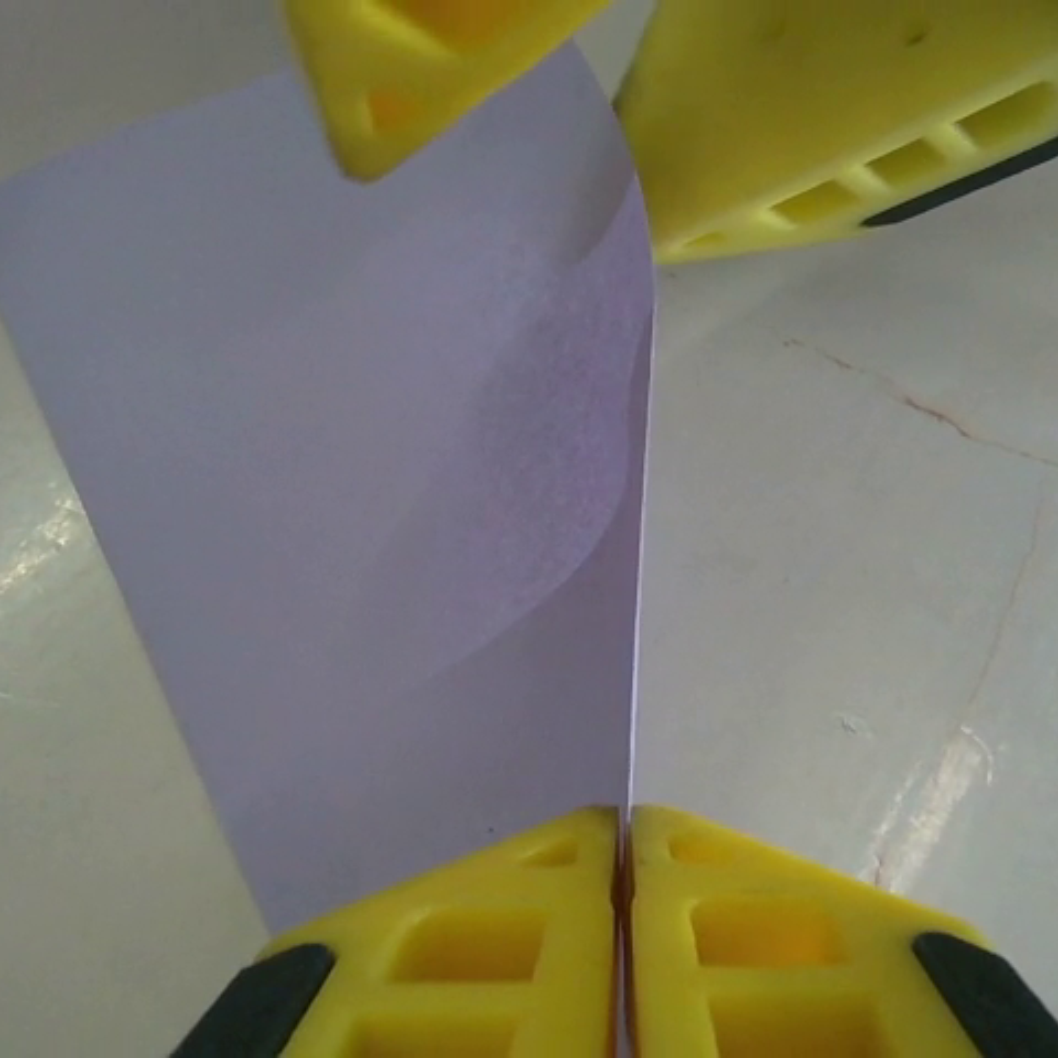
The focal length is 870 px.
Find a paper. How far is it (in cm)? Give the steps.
Position in the image: (347, 408)
Edges: (110, 564), (647, 362)
Size in pixels = √((647 − 110)² + (564 − 362)²) = 574 px
True size ≈ 8.9 cm
Distance from the camera = focal length × true size ÷ size in pixels = 870 × 8.9 ÷ 574 = 13.5 cm
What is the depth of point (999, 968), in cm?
6.1
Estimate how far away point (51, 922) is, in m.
0.106
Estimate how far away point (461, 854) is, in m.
0.120
